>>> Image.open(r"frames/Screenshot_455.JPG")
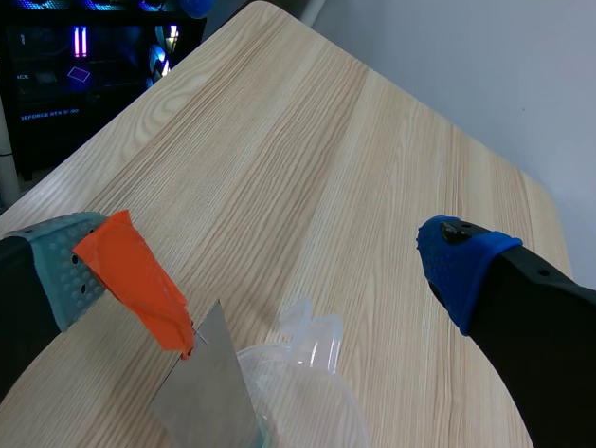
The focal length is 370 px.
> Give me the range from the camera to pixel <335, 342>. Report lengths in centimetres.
30.8 cm.
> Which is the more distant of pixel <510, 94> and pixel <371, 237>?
Pixel <510, 94>.
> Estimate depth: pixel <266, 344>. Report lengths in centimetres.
28.2 cm.
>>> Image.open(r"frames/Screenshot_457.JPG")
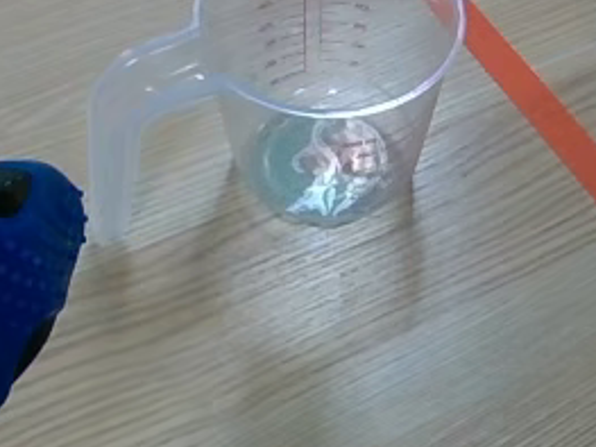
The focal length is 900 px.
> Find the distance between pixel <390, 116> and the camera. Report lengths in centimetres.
28.7 cm.
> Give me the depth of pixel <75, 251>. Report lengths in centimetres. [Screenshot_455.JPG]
9.2 cm.
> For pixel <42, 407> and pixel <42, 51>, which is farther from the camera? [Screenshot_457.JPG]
Pixel <42, 51>.
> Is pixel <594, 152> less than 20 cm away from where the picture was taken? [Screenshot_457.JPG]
No.
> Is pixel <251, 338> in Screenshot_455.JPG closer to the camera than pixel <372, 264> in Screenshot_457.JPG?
Yes.
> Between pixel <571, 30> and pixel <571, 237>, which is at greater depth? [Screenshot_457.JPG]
Pixel <571, 30>.
